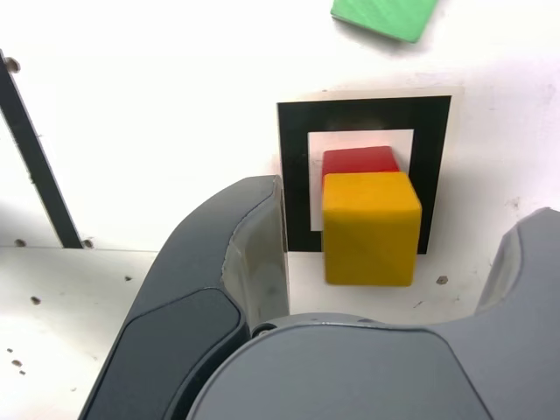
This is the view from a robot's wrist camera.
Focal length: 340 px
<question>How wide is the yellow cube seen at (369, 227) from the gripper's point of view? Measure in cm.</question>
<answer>4.0 centimetres</answer>
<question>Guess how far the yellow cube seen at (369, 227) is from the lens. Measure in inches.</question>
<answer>5.7 inches</answer>
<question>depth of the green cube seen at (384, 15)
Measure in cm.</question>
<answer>14.0 centimetres</answer>
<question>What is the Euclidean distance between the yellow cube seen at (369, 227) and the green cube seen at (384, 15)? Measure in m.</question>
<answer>0.088 metres</answer>
